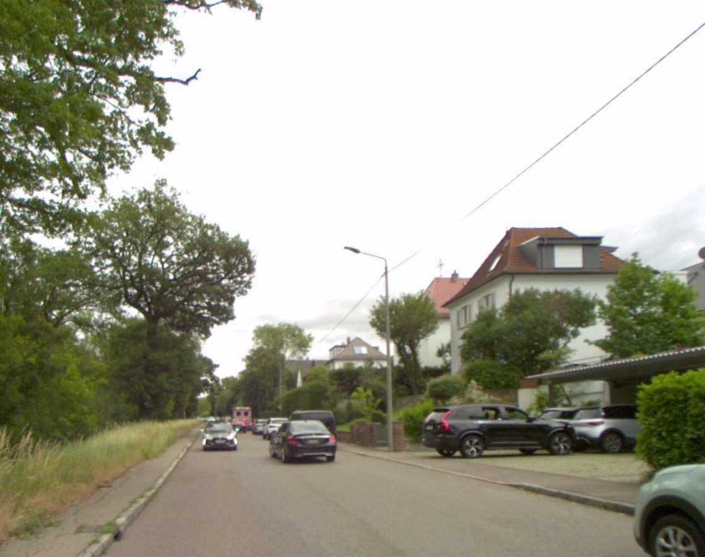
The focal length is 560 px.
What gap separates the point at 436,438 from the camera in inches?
725

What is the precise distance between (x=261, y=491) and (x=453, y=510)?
15.5ft

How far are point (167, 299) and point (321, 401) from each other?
1566cm

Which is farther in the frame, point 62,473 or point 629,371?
point 629,371

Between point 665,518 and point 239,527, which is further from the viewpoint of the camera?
point 239,527

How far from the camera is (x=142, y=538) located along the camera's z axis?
283 inches

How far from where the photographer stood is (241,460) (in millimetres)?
20524

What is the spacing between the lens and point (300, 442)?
1783 cm

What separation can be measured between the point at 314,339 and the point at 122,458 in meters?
63.6

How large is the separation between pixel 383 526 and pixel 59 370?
1606 cm

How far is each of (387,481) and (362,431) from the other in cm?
1430

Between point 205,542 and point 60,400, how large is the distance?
21.5m

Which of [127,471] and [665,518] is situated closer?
[665,518]

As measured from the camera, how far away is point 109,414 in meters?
34.5

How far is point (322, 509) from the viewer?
9.77 m

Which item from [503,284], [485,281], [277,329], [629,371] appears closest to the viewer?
[629,371]

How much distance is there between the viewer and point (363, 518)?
881 cm

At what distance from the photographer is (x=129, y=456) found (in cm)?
1639

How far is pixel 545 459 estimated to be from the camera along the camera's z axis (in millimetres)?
19300

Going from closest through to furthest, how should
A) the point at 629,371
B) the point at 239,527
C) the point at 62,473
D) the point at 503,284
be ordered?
1. the point at 239,527
2. the point at 62,473
3. the point at 629,371
4. the point at 503,284

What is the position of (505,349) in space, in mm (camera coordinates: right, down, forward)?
(7198, 3604, 29634)

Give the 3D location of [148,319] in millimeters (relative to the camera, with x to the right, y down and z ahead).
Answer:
(-16698, 2869, 44755)

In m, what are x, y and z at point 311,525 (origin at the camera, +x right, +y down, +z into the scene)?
(-0.59, 3.76, 8.24)
